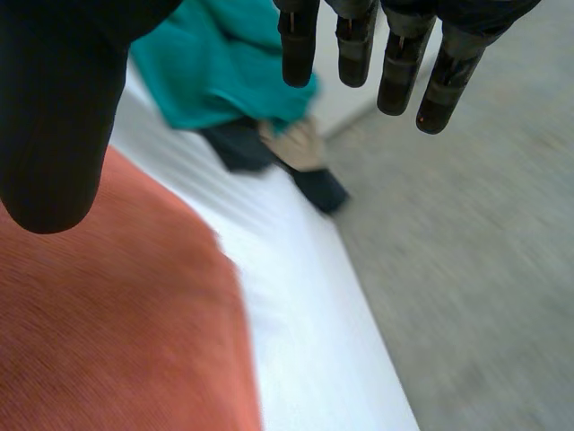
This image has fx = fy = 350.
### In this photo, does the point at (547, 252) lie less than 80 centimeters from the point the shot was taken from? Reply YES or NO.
YES

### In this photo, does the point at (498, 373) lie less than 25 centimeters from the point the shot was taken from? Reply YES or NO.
NO

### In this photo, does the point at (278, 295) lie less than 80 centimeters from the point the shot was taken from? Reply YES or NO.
YES

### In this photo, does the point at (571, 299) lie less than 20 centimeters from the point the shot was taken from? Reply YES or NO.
NO

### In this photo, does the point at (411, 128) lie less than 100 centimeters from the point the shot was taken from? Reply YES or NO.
YES

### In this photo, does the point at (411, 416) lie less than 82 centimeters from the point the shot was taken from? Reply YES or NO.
YES

